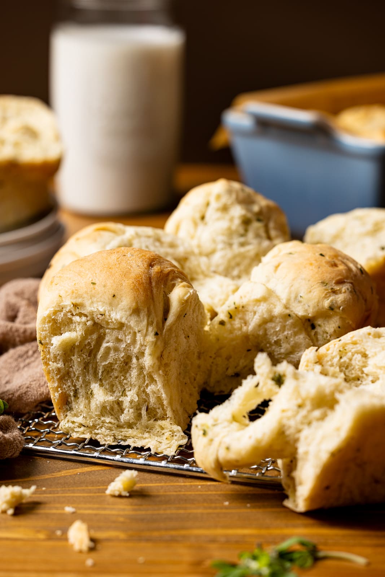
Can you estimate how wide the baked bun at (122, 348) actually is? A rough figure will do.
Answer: 0.06 meters
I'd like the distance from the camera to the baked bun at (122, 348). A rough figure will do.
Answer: 0.39 meters
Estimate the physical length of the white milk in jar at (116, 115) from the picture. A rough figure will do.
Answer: 0.12 meters
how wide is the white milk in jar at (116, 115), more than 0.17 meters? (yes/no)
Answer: no
